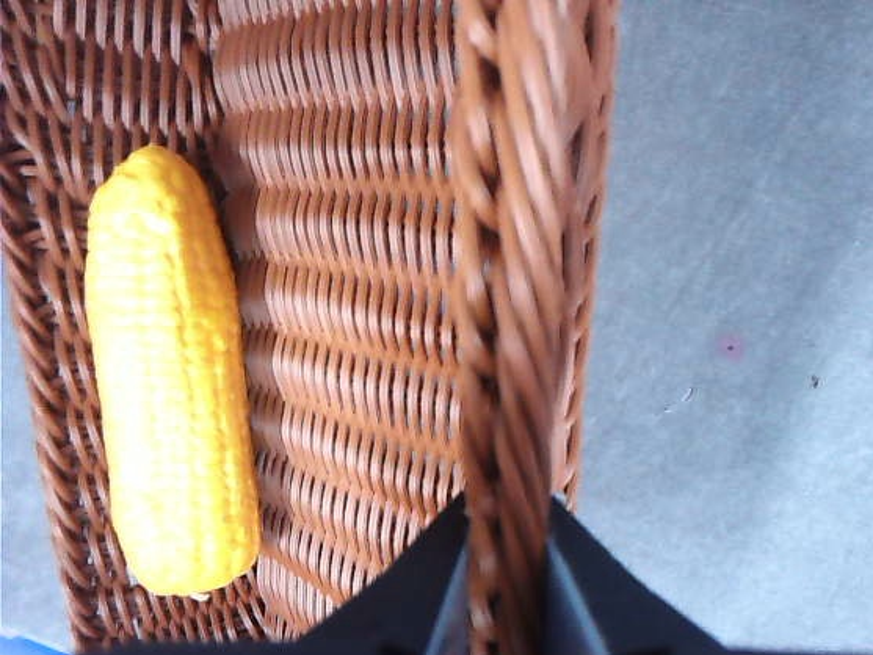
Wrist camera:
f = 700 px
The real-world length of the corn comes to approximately 140 mm.
